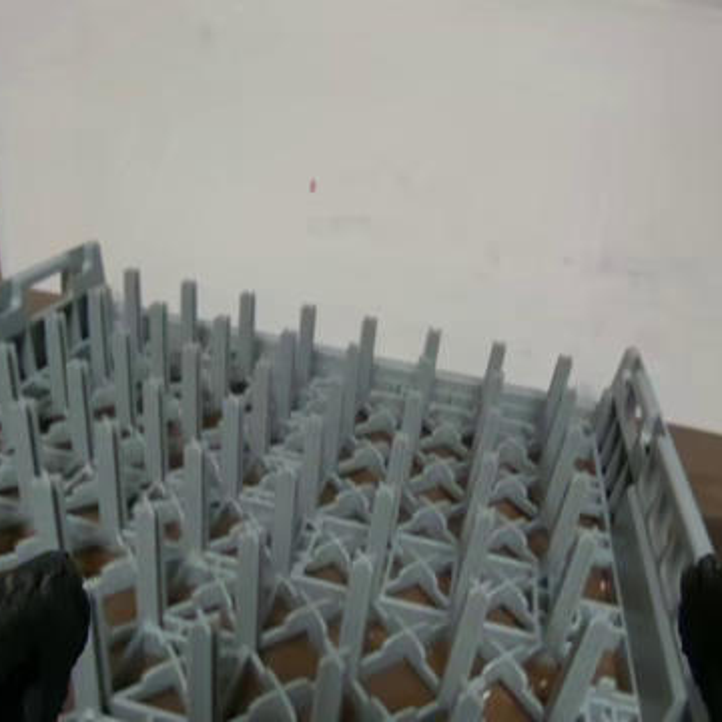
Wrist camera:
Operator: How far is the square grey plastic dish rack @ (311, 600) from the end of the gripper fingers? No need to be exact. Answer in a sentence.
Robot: Right now, the square grey plastic dish rack @ (311, 600) is 30cm from the gripper tips.
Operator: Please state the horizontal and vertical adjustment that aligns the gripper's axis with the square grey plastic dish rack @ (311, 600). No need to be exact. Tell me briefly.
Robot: It's 4cm to the left and 22cm down.
